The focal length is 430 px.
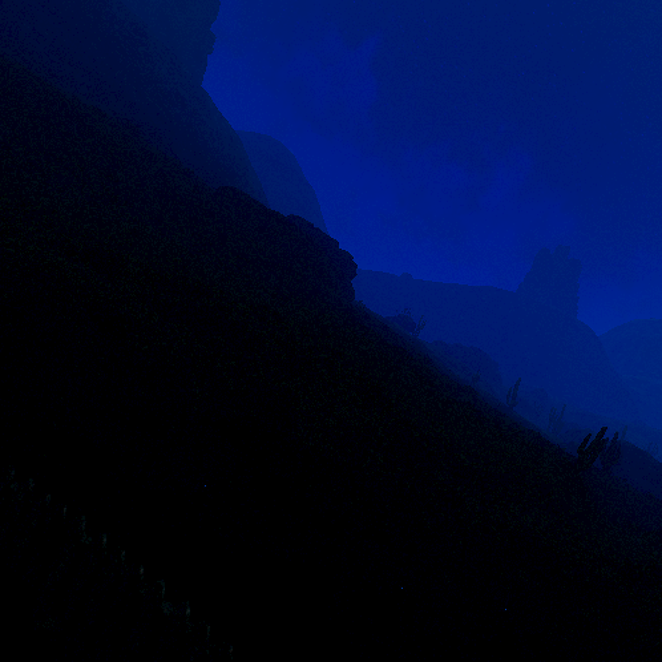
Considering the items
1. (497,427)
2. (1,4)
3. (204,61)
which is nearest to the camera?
(497,427)

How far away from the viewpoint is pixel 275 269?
95.2ft

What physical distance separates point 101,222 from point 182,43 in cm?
5433

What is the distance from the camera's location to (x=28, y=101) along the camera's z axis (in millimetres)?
24311

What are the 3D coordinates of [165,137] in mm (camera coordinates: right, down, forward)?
(-16733, -19804, 43851)

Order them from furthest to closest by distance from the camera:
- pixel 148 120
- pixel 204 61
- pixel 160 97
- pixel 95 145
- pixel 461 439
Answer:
pixel 204 61 > pixel 160 97 > pixel 148 120 > pixel 95 145 > pixel 461 439

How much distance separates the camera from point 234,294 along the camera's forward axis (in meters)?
21.6

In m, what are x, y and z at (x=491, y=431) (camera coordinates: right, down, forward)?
(8.08, 5.00, 21.04)

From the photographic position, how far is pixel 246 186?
191 feet

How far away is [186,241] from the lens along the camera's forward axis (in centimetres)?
2643

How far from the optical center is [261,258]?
94.4ft

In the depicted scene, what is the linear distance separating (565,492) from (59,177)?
2828 cm

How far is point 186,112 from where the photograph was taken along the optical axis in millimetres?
52526

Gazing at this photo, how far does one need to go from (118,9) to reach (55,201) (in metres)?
40.6

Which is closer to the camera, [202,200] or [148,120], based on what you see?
[202,200]

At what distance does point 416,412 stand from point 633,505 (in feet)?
68.5

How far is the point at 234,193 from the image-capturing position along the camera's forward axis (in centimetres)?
3793

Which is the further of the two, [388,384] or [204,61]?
[204,61]

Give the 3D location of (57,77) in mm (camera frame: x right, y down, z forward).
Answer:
(-22095, -20681, 35427)

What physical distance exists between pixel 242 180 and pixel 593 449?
172 feet

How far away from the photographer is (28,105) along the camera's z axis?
79.3ft

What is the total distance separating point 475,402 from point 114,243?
27.4 metres

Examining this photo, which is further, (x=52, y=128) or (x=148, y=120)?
(x=148, y=120)
